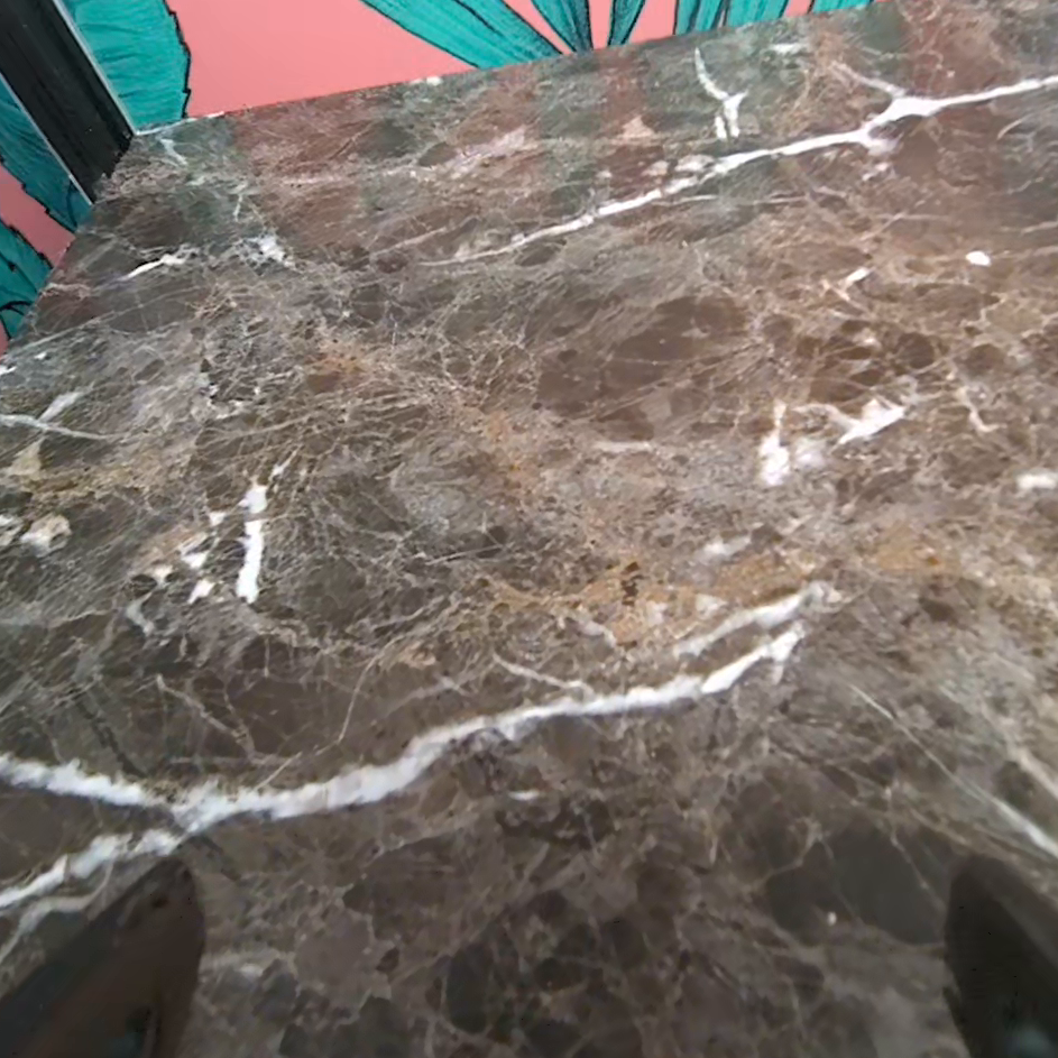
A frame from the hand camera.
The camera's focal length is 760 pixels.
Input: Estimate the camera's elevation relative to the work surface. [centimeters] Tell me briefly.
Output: The lens's height over the work surface is 17 centimetres.
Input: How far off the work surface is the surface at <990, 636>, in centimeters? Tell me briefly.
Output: The surface at <990, 636> is 0 centimetres above the work surface.
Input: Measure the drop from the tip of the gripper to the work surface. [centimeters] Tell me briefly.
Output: To bring its tips level with the work surface, the hand must descend 6 centimetres.
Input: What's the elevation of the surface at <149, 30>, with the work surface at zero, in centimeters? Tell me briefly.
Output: Relative to the work surface, the height of the surface at <149, 30> is 3 centimetres.
